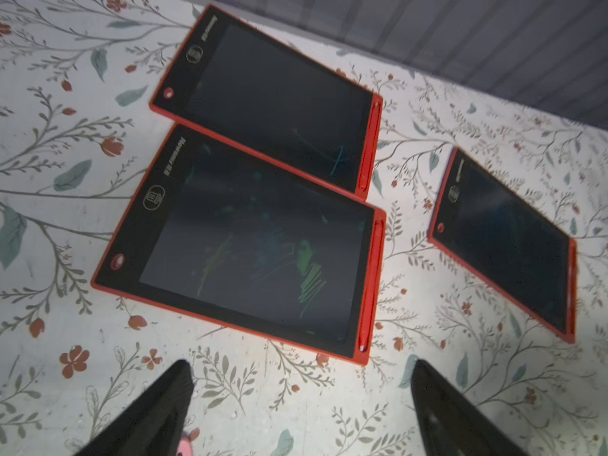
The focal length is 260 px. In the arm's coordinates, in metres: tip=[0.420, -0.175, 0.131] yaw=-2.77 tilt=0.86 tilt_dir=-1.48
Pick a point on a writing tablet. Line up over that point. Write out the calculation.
Writing tablet: pixel (243, 244)
Going straight down, the gripper lands at: (253, 348)
Error right in the picture: about -0.014 m
Error up in the picture: about 0.076 m
Picture right, in the arm's axes = (cos(yaw), sin(yaw)) = (cos(-2.77), sin(-2.77)) = (-0.932, -0.363)
Picture up, in the arm's axes = (-sin(yaw), cos(yaw)) = (0.363, -0.932)
Move = error right * picture right + error up * picture up = -0.014 * (-0.932, -0.363) + 0.076 * (0.363, -0.932) = (0.041, -0.066) m
Goal = tip + move = (0.420, -0.175) + (0.041, -0.066) = (0.461, -0.241) m
Length of the move = sqrt(0.041^2 + (-0.066)^2) = 0.078 m
Already lined up (within 0.02 m)? 0.078 >= 0.02, so no
